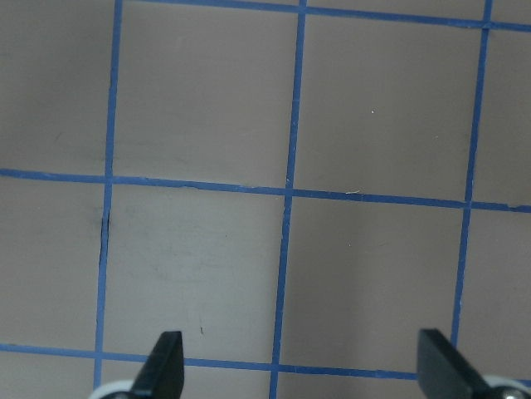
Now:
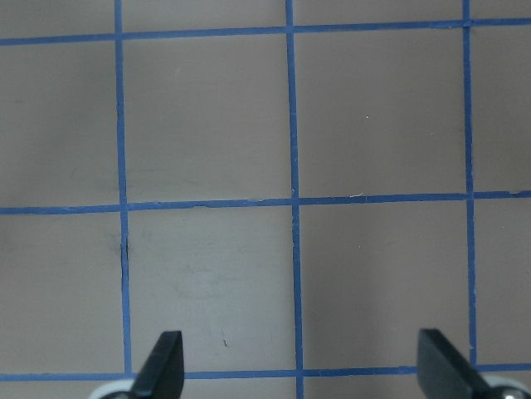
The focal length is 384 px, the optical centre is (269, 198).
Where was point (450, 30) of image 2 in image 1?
[469, 30]
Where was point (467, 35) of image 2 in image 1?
[485, 37]
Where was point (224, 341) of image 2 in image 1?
[201, 328]
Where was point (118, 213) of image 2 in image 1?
[102, 185]
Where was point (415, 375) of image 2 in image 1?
[392, 379]
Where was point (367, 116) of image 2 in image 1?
[373, 111]
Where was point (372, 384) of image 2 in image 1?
[347, 385]
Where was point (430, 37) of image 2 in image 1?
[447, 36]
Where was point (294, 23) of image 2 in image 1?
[308, 4]
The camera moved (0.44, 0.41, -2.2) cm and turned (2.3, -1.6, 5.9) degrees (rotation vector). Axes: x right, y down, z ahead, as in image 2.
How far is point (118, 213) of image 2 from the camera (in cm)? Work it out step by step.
Match in image 1: (102, 185)
Lens distortion: small
Corrected for the turn = (102, 185) rotated by (-2.3, 1.6, -5.9) degrees = (115, 217)
Shift in y = 217 - 213 = 4 px, too small to triangulate
Depth ~ 53.8 cm
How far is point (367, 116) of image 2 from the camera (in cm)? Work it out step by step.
Match in image 1: (373, 111)
Lens distortion: small
Corrected for the turn = (373, 111) rotated by (-2.3, 1.6, -5.9) degrees = (375, 116)
Shift in x = 375 - 367 = 8 px, too small to triangulate
Depth ~ 53.1 cm
